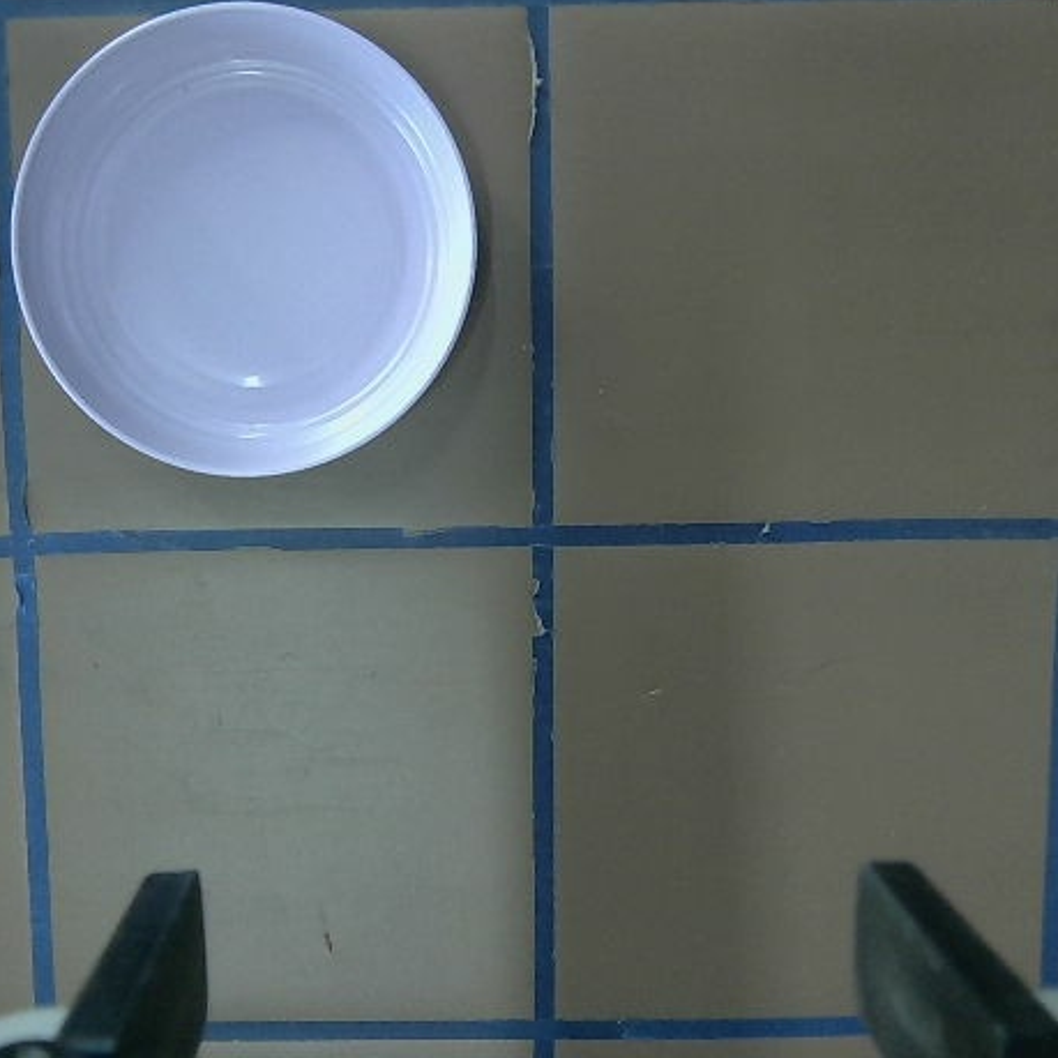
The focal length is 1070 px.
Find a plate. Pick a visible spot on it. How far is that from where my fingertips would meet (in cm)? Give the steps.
Where the fingertips would meet: pixel (522, 892), depth ~ 16.0 cm
Plate: pixel (245, 206), depth ~ 48.2 cm
Ahead = object depth - fingertip depth = 48.2 - 16.0 = 32.2 cm
Right of the fingertips ~ -10.0 cm
Down from the fingertips ~ -19.4 cm
Distance = sqrt(ahead**2 + right**2 + down**2) = sqrt(32.2**2 + (-10.0)**2 + (-19.4)**2) = 38.9 cm
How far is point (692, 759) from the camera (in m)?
0.50
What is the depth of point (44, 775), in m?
0.51
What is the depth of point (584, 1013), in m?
0.52
